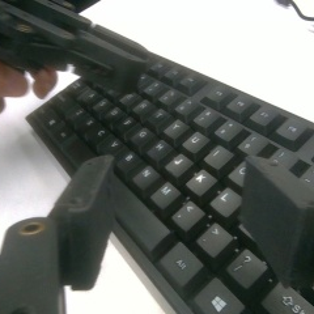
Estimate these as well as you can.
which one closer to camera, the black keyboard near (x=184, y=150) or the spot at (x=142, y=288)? the spot at (x=142, y=288)
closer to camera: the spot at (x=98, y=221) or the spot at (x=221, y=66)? the spot at (x=98, y=221)
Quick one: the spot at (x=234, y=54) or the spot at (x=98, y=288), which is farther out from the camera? the spot at (x=234, y=54)
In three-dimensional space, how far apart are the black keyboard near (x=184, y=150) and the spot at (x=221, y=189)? 3.7 cm
